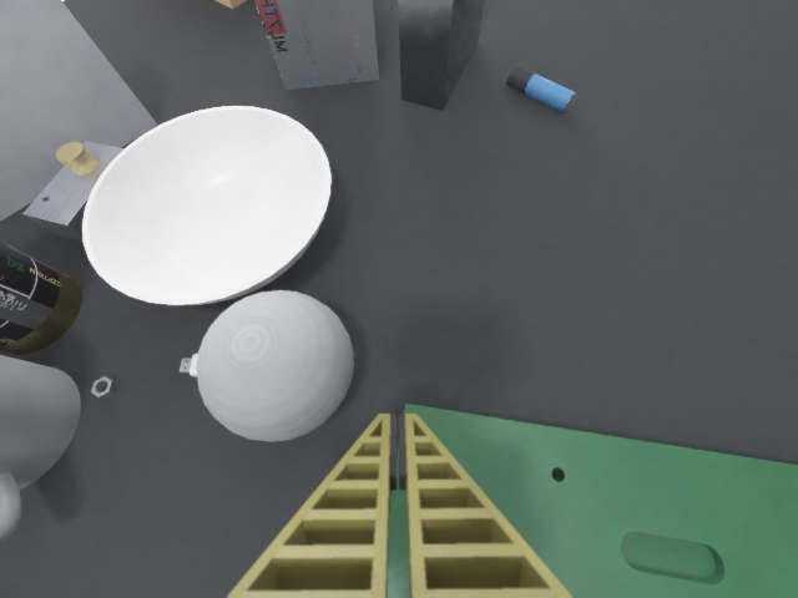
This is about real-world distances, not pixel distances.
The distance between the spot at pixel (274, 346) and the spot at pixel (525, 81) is 26 centimeters.
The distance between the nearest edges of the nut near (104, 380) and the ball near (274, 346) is 7 centimeters.
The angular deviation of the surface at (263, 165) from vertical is 48°.
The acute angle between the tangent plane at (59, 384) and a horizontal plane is 90°.
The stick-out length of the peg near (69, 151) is 1 centimeter.
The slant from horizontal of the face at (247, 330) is 9°.
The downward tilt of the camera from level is 66°.
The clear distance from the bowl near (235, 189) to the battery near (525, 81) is 16 centimeters.
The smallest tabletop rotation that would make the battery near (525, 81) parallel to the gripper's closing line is 41°.
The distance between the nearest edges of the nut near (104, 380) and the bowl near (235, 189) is 5 centimeters.
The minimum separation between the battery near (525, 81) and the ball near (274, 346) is 23 centimeters.
